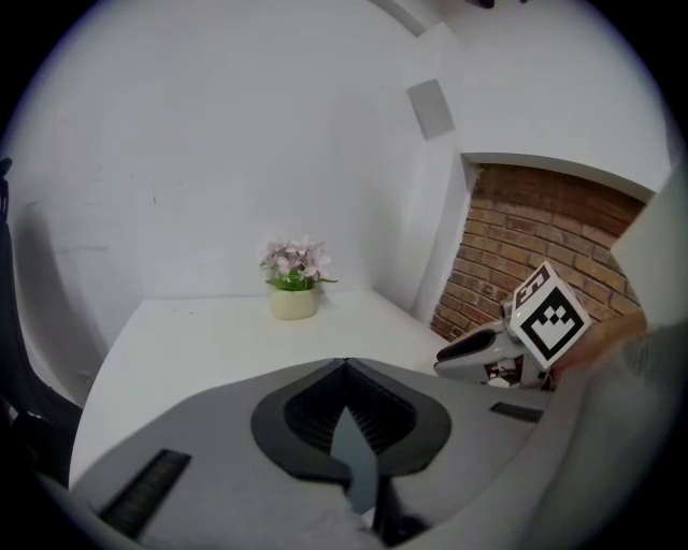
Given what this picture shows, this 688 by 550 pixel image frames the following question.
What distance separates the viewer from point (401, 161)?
1.816 feet

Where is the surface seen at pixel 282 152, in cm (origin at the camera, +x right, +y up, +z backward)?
(-17.0, 33.3, -35.9)

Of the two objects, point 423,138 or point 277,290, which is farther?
point 423,138

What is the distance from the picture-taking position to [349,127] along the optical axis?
16.23 inches

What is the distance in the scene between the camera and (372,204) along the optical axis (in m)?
0.562

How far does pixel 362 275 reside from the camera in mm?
660

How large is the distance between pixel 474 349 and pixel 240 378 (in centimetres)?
37.3

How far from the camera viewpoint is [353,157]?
1.505 ft

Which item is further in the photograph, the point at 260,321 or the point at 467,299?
the point at 467,299

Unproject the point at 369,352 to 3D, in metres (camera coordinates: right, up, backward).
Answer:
(0.054, -0.174, -0.343)

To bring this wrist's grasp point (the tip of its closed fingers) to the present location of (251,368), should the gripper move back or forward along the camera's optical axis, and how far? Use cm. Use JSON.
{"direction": "forward", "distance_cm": 12.8}

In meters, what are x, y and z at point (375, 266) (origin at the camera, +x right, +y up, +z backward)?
(0.128, 0.036, -0.679)

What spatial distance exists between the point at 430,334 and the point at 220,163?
753 millimetres

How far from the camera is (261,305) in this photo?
0.426 metres

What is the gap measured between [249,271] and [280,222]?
0.540 ft

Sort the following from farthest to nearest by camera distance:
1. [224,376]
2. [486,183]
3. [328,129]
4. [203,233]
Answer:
[486,183], [328,129], [203,233], [224,376]

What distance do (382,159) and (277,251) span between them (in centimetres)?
49.0

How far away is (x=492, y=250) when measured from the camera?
1.785 ft

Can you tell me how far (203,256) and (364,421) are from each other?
494 mm

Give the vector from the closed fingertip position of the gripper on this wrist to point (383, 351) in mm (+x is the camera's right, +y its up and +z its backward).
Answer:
(80, -125, -244)

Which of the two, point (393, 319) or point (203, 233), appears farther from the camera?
point (393, 319)

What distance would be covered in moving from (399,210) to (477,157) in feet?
1.370

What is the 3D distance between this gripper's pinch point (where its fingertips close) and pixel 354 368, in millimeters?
16

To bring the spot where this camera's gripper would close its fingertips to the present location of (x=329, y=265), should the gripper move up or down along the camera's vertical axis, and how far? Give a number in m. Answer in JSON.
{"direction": "up", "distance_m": 0.087}

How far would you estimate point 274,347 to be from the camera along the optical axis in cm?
30.1

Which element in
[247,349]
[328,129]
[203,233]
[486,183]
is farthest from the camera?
[486,183]

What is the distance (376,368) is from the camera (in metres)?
0.090
